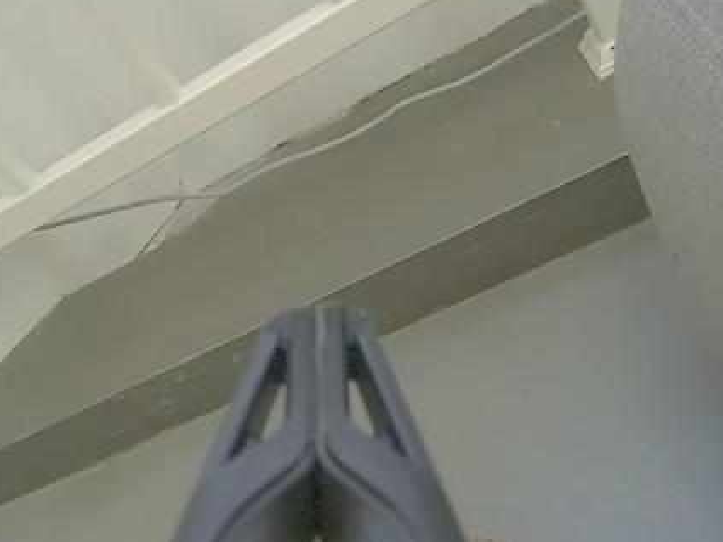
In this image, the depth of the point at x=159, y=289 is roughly 95.1 cm.
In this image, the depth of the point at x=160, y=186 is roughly 107.0 cm.
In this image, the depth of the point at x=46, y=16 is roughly 96.4 cm.
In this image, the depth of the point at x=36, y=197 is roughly 84.5 cm.
